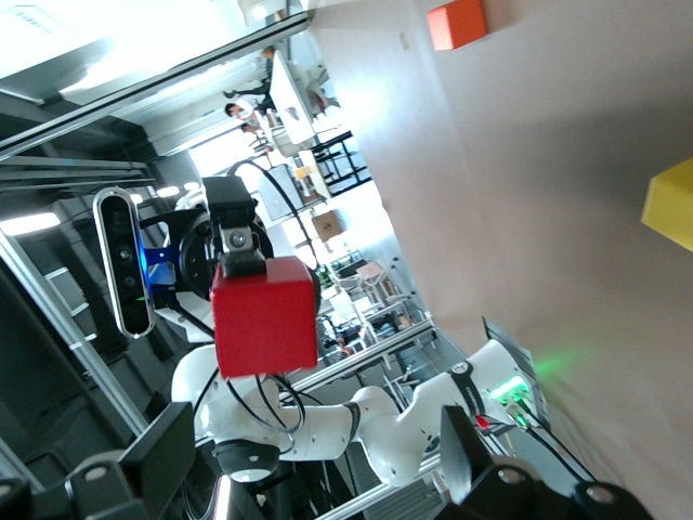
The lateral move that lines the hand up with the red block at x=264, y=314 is 3.0 cm left.
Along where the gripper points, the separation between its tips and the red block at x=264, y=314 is 4.5 cm.
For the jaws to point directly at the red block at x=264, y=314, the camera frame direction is up.
